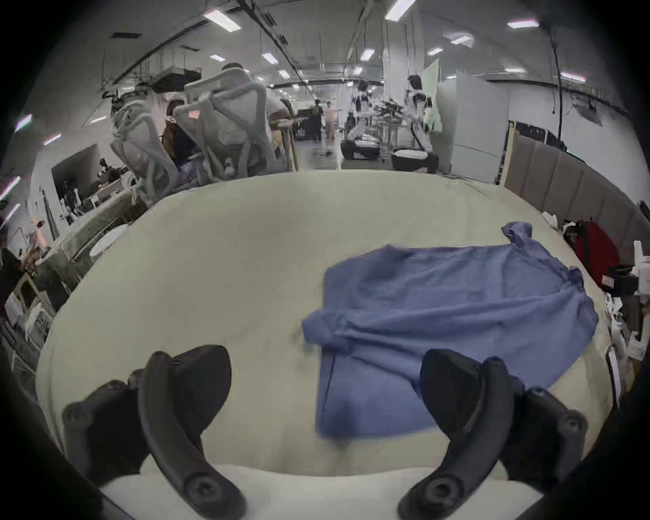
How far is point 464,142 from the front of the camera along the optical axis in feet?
6.672

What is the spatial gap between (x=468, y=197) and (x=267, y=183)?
778 millimetres

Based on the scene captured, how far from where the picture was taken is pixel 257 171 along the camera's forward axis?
3.311 feet

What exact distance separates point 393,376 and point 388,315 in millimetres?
73

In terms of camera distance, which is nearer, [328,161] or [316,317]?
[316,317]

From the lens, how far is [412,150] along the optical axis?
7.740 feet

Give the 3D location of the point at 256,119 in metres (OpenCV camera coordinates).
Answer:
(-0.342, -0.695, 0.743)

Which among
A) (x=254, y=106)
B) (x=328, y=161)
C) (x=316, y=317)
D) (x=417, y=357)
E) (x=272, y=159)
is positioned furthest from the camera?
(x=328, y=161)

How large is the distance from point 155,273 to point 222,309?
0.781 feet

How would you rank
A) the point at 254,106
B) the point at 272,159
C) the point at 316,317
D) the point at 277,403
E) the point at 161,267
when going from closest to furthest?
the point at 277,403 → the point at 316,317 → the point at 161,267 → the point at 254,106 → the point at 272,159

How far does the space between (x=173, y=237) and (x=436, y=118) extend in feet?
12.442

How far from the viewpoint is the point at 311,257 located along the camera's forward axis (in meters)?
0.332

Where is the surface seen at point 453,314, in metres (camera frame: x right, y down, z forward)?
(0.165, 0.070, 0.208)

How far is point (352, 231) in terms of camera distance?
39.5 centimetres

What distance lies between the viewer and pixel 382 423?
135mm

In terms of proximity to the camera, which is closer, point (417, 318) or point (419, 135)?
point (417, 318)

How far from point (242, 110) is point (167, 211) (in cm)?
57.2

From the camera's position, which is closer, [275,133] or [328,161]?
[275,133]

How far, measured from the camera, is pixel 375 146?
2968 mm

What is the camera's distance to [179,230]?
460mm

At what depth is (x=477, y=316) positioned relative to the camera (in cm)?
20.3

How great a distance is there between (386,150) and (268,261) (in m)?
3.743

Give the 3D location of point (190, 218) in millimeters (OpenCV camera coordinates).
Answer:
(-435, -135, 514)
